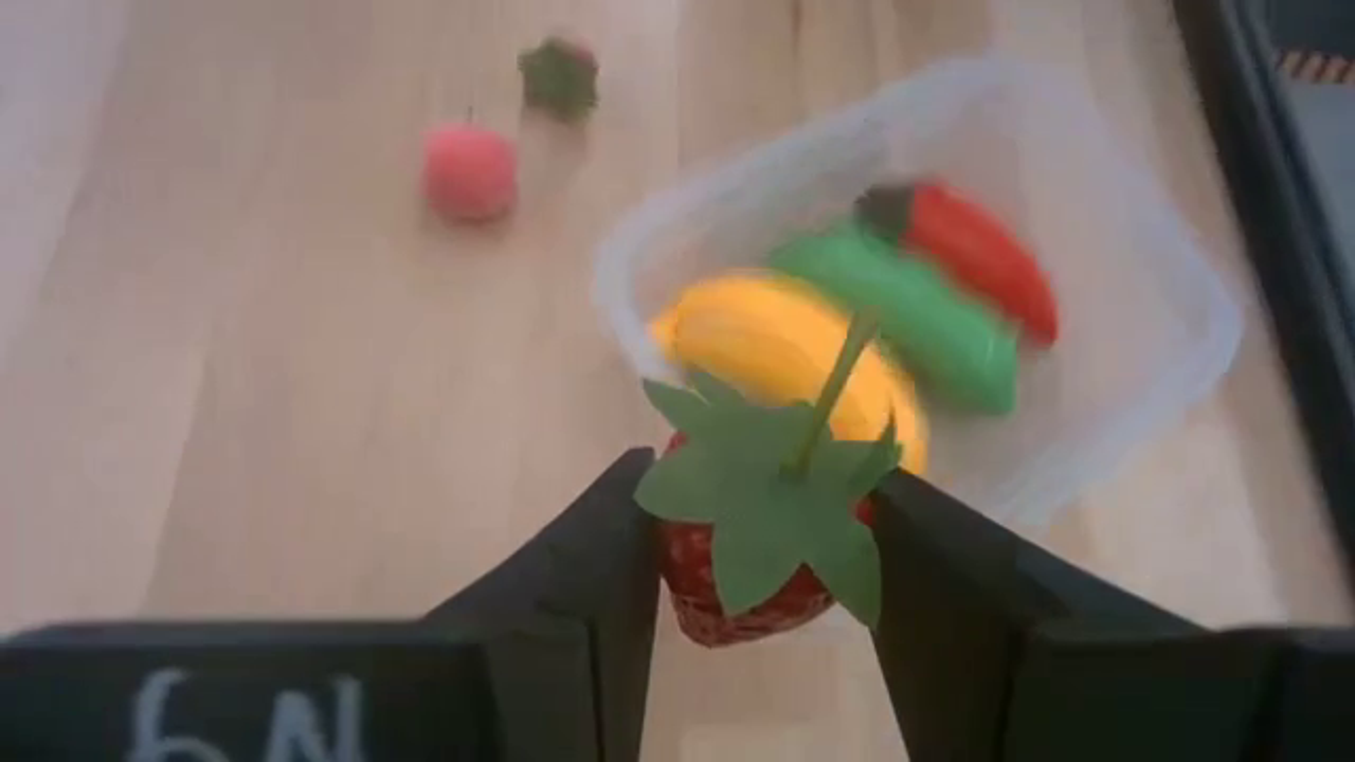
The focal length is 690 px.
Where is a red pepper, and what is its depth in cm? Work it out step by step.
Location: (943, 229)
Endpoints: (882, 187), (1055, 306)
Apparent size = sqrt((1055 - 882)^2 + (306 - 187)^2) = 210 px
Actual size: about 7.4 cm
Depth = focal length * actual size / apparent size = 690 * 7.4 / 210 = 24.3 cm
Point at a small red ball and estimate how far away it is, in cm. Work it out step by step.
Location: (468, 157)
Endpoints: (470, 125), (470, 221)
Apparent size = 221 - 125 = 96 px
Actual size: about 2.9 cm
Depth = focal length * actual size / apparent size = 690 * 2.9 / 96 = 20.8 cm
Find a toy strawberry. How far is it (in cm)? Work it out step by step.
Location: (754, 487)
Endpoints: (654, 515), (897, 465)
Apparent size = sqrt((897 - 654)^2 + (515 - 465)^2) = 248 px
Actual size: about 3.4 cm
Depth = focal length * actual size / apparent size = 690 * 3.4 / 248 = 9.5 cm
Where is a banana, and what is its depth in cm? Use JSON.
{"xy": [750, 329], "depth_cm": 19.9}
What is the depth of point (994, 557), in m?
0.069
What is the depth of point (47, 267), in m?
0.197
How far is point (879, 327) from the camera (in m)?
0.214
